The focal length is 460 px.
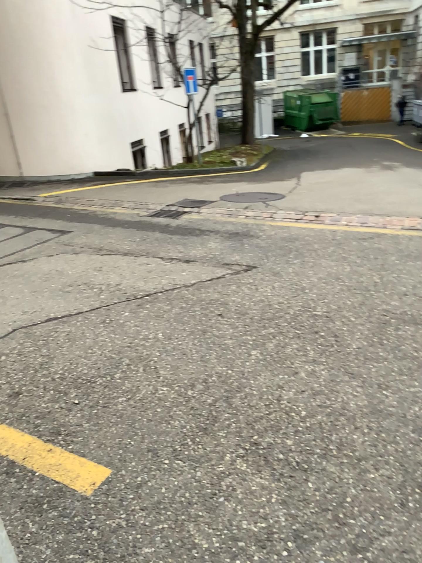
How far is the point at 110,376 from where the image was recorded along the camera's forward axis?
2.66m

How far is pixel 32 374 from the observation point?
273 cm

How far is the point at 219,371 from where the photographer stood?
2637 mm

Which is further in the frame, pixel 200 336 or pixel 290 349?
pixel 200 336

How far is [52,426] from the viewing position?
228 cm

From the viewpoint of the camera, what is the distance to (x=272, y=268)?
4117mm

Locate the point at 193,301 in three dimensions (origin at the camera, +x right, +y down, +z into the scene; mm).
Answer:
(-127, 198, 3553)

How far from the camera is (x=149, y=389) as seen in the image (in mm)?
2520

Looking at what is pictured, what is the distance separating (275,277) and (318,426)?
6.17 feet

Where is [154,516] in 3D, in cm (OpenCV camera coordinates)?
(-21, 91, 176)

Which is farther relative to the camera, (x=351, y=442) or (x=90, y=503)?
(x=351, y=442)

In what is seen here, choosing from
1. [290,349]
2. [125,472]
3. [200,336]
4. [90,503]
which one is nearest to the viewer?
[90,503]

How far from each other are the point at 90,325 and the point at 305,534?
2.08 m

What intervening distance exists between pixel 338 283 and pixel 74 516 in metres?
2.62

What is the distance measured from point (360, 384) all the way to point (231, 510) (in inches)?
41.0

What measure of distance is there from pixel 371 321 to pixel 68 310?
220 centimetres

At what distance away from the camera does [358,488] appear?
5.98 ft

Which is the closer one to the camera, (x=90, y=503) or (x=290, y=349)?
(x=90, y=503)

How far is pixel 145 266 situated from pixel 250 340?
5.63 ft

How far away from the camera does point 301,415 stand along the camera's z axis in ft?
7.38

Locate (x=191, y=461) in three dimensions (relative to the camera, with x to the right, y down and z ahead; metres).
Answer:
(-0.08, 0.81, 2.01)

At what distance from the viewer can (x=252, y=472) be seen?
1930 millimetres

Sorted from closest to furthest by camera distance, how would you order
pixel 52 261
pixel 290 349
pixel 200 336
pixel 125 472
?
pixel 125 472 → pixel 290 349 → pixel 200 336 → pixel 52 261
